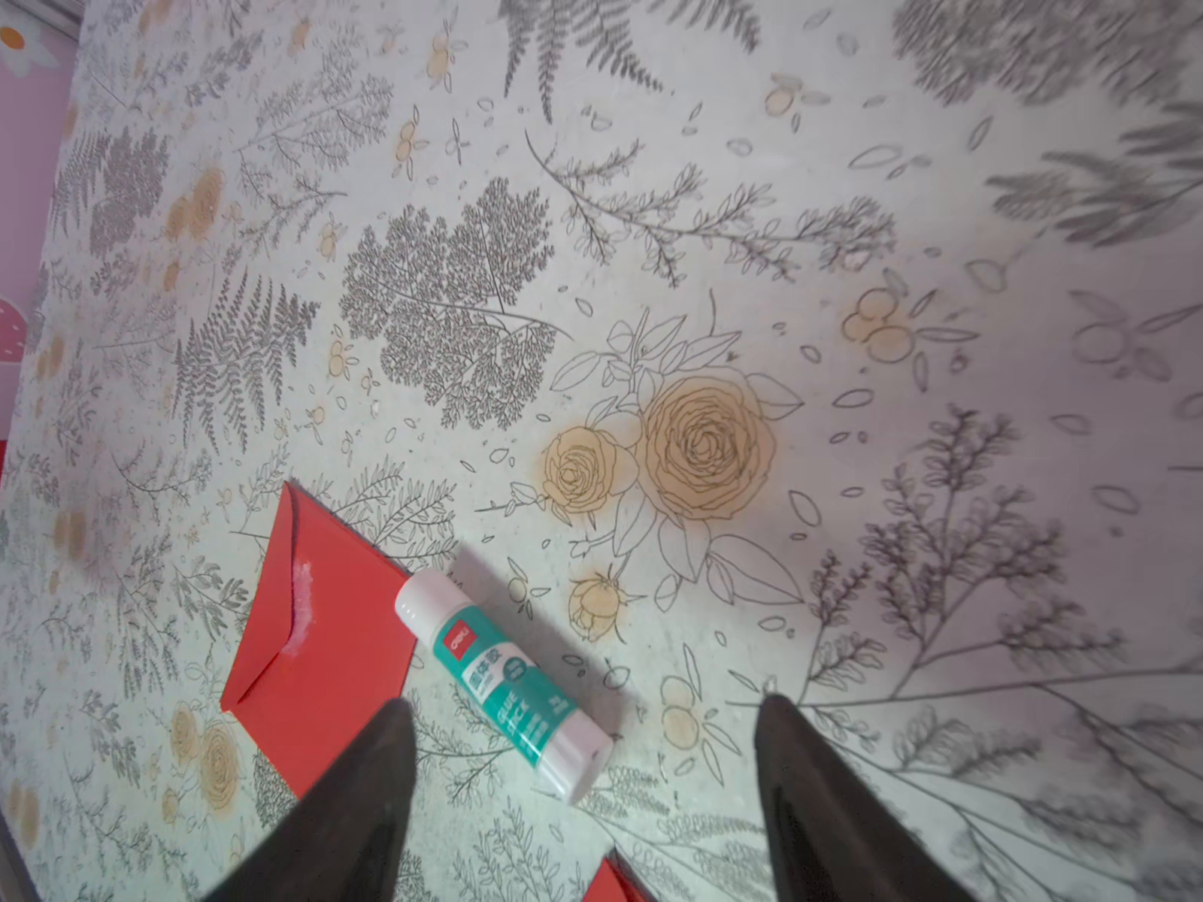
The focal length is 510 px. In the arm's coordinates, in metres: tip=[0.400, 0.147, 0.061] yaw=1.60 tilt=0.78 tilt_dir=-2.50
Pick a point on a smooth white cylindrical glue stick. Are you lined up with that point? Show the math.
Smooth white cylindrical glue stick: at (547, 727)
Spot straight below the gripper: (678, 665)
Offset right in the image ≈ -0.034 m
Offset up in the image ≈ -0.017 m
Image right, in the arm's axes = (cos(yaw), sin(yaw)) = (cos(1.60), sin(1.60)) = (-0.029, 1.000)
Image up, in the arm's axes = (-sin(yaw), cos(yaw)) = (-1.000, -0.029)
Move = offset right × image right + offset up × image up = -0.034 × (-0.029, 1.000) + (-0.017) × (-1.000, -0.029) = (0.018, -0.034) m
Target = tip + move = (0.400, 0.147) + (0.018, -0.034) = (0.418, 0.113) m
Length of the move = √(0.018² + (-0.034)²) = 0.038 m
Lined up (within 0.02 m)? 0.038 ≥ 0.02, so no
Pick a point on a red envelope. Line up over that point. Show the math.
Red envelope: at (327, 646)
Spot straight below the gripper: (678, 665)
Offset right in the image ≈ -0.156 m
Offset up in the image ≈ -0.013 m (measured in the arm's xy plane; from this camera angle, the point appears above the landing spot)
Image right, in the arm's axes = (cos(yaw), sin(yaw)) = (cos(1.60), sin(1.60)) = (-0.029, 1.000)
Image up, in the arm's axes = (-sin(yaw), cos(yaw)) = (-1.000, -0.029)
Move = offset right × image right + offset up × image up = -0.156 × (-0.029, 1.000) + (-0.013) × (-1.000, -0.029) = (0.018, -0.156) m
Target = tip + move = (0.400, 0.147) + (0.018, -0.156) = (0.418, -0.009) m
Length of the move = √(0.018² + (-0.156)²) = 0.157 m
Already lined up (within 0.02 m)? 0.157 ≥ 0.02, so no
